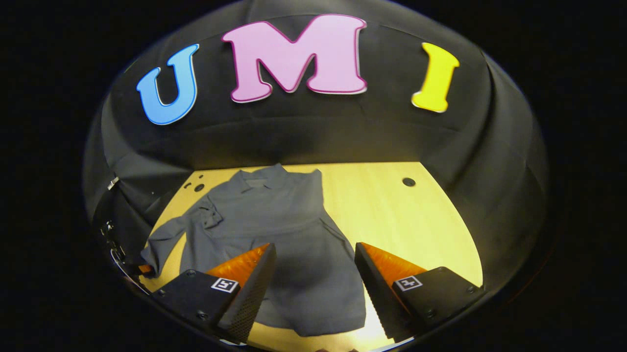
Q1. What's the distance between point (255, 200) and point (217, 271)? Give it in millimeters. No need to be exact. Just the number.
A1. 410

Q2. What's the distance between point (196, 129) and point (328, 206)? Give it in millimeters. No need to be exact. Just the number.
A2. 531

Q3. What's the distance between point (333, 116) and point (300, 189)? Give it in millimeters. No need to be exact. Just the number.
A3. 270

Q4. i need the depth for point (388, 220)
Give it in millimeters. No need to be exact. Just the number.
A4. 382

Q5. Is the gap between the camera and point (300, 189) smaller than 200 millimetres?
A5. No.

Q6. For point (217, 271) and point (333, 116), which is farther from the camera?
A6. point (333, 116)

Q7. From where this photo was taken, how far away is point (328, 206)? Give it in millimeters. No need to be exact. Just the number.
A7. 450

